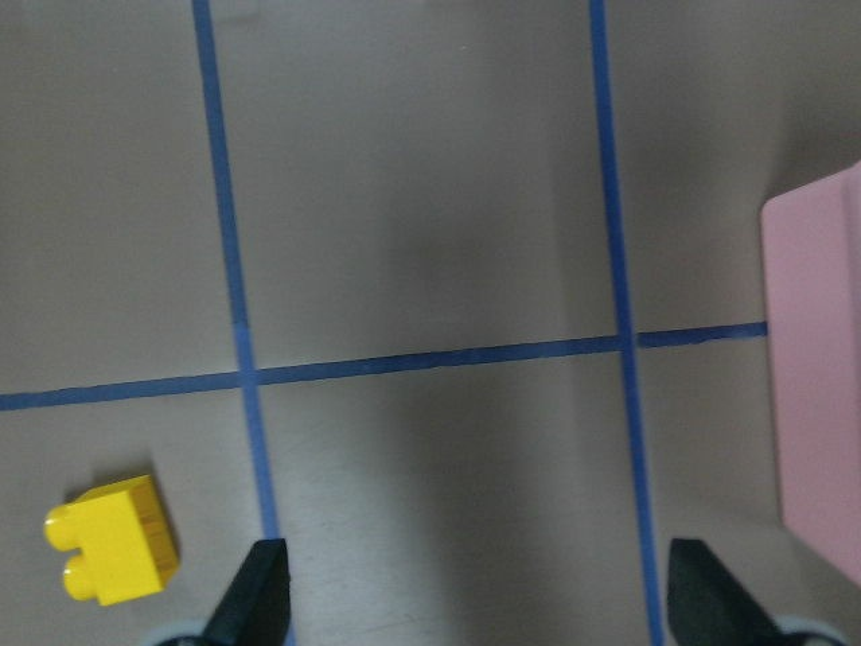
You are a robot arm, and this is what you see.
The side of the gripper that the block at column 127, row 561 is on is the left.
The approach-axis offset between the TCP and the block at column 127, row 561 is 0.187 meters.
